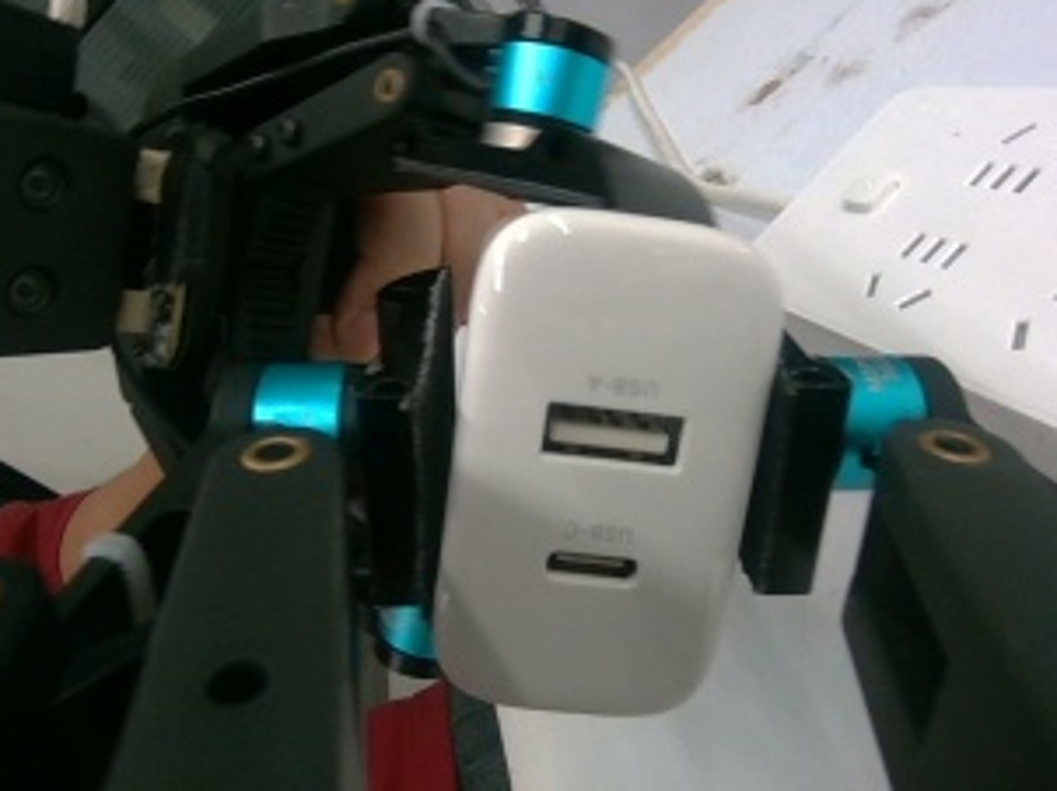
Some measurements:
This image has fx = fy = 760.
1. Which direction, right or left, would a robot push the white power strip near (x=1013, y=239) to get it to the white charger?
left
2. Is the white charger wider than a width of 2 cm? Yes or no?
yes
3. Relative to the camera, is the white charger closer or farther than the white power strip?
closer
